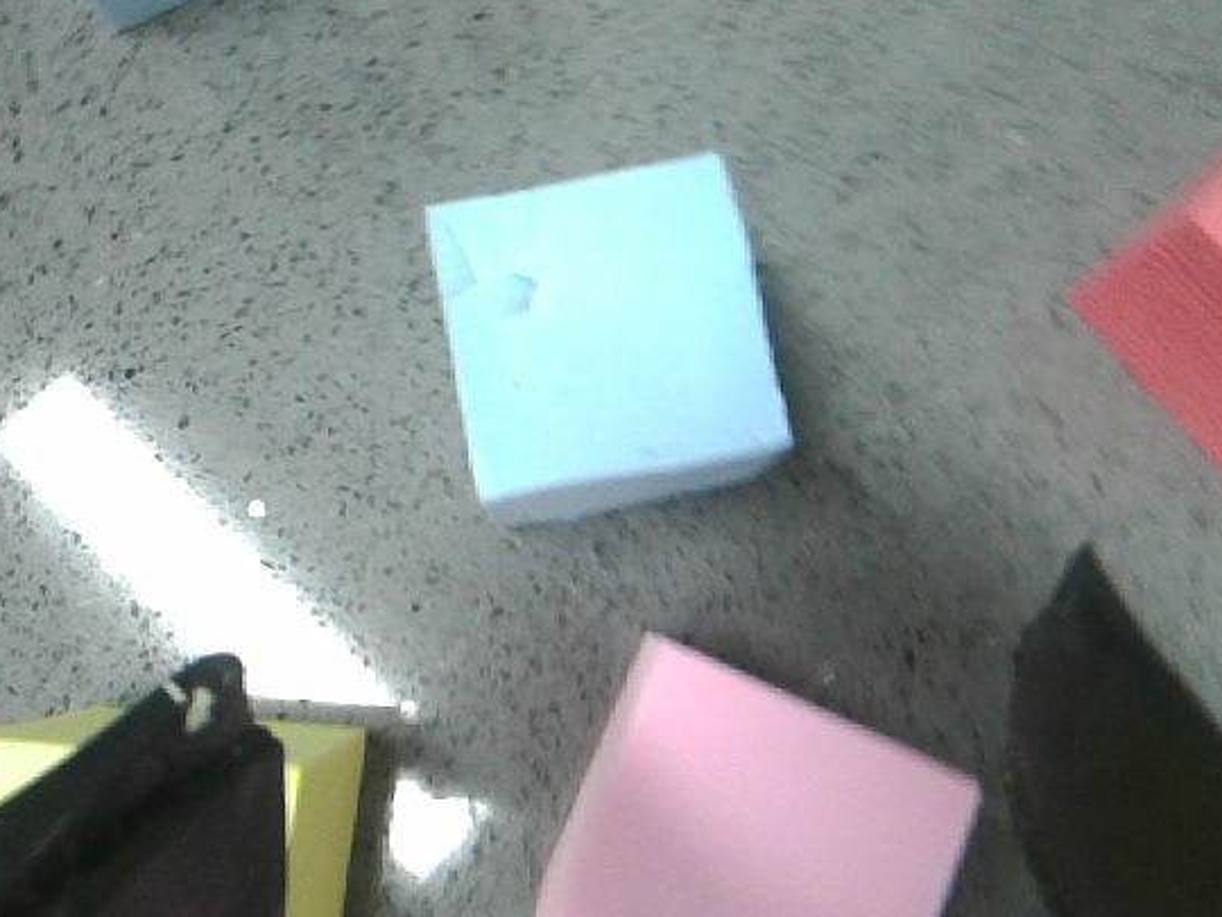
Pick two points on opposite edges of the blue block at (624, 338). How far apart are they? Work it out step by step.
Actual size ≈ 6.0 cm
Opposite edges: (456, 371), (760, 312)
Apparent size = √((760 - 456)² + (371 - 312)²) = 310 px
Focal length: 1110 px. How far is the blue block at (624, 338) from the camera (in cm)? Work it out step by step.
Depth = focal length · actual size / apparent size = 1110 · 6.0 / 310 = 21.5 cm
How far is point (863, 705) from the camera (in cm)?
26.1
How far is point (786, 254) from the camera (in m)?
0.28
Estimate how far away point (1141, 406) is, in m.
0.28
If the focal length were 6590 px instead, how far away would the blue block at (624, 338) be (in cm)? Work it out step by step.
Depth = focal length · actual size / apparent size = 6590 · 6.0 / 310 = 127.5 cm
